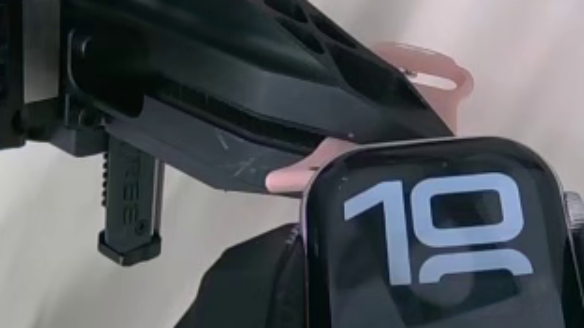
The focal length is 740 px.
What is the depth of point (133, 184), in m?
0.167
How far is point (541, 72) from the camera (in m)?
0.213
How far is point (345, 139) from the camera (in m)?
0.120
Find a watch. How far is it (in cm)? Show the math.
Position in the image: (446, 287)
Endpoints: (309, 306), (578, 286)
Size in pixels = √((578 − 309)² + (306 − 286)²) = 270 px
Actual size ≈ 3.3 cm
Distance = focal length × actual size / size in pixels = 740 × 3.3 / 270 = 9.0 cm
